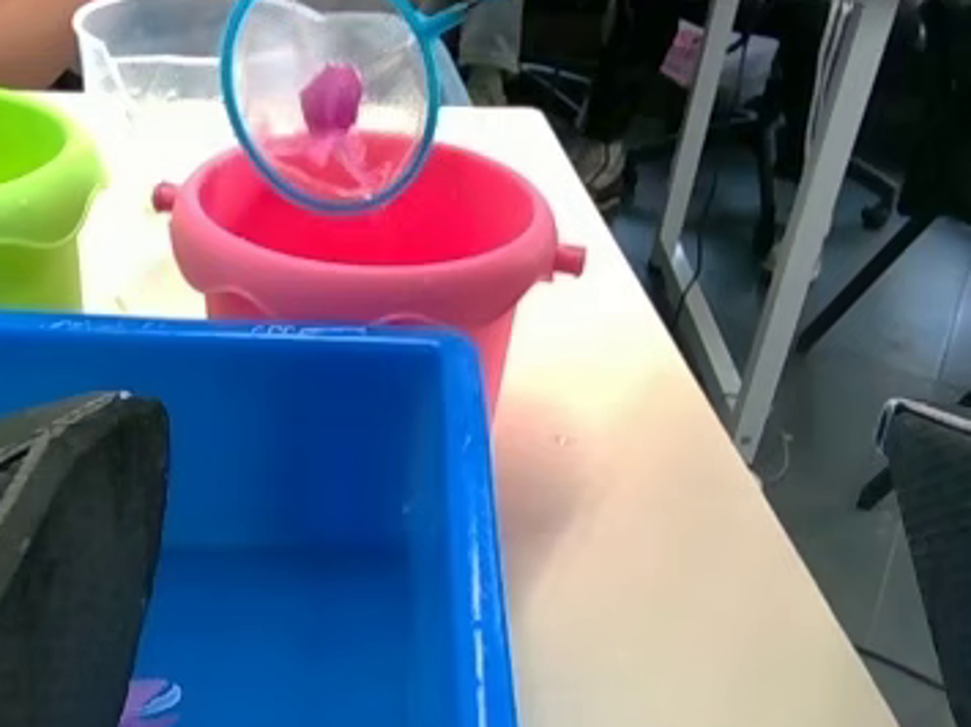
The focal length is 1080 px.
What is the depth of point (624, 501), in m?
0.36
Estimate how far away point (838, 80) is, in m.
1.20
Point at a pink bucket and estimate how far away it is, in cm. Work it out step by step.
Position in the image: (458, 236)
Opposite edges: (185, 186), (525, 292)
Span in the image = √((525 − 185)² + (292 − 186)²) = 356 px
Real span ≈ 10.2 cm
Depth = focal length × real span / span in the image = 1080 × 10.2 / 356 = 30.9 cm
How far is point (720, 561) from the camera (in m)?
0.34
